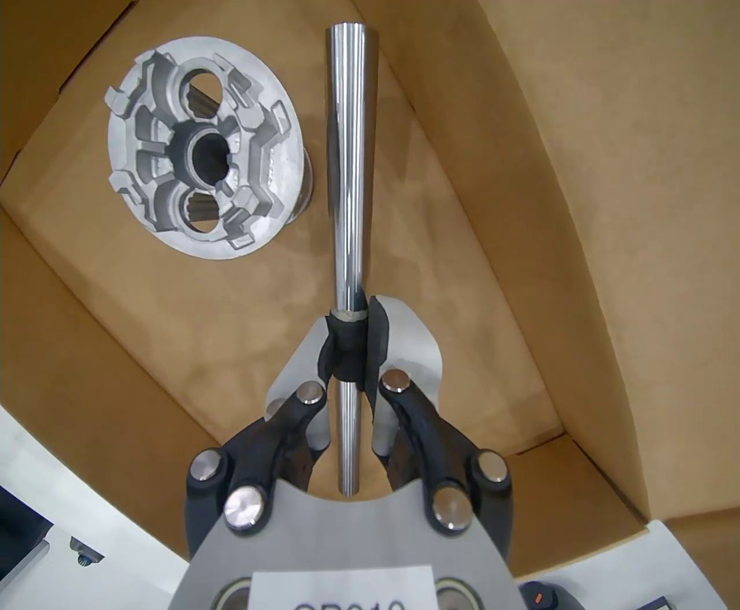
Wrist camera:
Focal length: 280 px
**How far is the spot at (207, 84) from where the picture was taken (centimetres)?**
11.2

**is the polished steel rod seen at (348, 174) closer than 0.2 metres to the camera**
Yes

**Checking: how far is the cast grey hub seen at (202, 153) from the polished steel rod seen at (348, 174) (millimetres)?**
44

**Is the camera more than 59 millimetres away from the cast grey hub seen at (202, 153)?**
Yes

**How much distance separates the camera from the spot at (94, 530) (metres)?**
0.248

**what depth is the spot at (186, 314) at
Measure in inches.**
6.1

